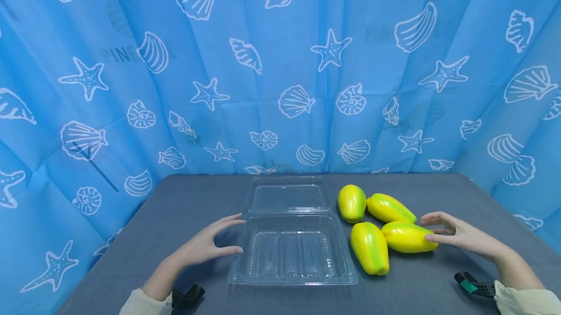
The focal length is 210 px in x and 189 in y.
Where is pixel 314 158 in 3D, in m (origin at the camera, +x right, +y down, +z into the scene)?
(0.118, 0.007, 0.659)

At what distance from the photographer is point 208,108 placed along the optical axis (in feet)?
1.896

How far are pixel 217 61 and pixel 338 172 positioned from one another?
510 millimetres

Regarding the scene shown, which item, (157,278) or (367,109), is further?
(367,109)

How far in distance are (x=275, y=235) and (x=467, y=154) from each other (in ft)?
2.054

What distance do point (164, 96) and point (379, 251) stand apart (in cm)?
66.4

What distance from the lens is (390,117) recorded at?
0.563 meters

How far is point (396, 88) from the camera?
1.648 feet

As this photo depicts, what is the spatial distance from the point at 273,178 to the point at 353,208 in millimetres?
275

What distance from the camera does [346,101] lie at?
0.550m

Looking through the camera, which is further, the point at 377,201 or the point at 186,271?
the point at 377,201

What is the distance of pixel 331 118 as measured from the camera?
588 mm

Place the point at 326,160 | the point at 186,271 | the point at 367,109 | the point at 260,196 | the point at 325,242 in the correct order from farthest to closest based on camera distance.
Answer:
the point at 326,160, the point at 260,196, the point at 367,109, the point at 325,242, the point at 186,271

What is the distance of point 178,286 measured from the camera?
1.247ft

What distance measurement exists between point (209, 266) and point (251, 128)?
0.397 meters

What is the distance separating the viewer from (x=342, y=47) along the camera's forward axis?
0.467m

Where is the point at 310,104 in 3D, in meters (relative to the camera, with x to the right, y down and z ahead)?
(0.090, -0.156, 0.562)

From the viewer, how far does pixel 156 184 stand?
712 mm

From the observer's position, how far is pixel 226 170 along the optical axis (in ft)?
2.426

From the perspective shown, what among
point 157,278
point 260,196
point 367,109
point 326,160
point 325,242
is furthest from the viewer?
point 326,160

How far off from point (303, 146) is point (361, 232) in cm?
31.0

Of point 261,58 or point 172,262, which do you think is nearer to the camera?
point 172,262

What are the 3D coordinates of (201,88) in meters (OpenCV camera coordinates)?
(-0.197, -0.196, 0.542)
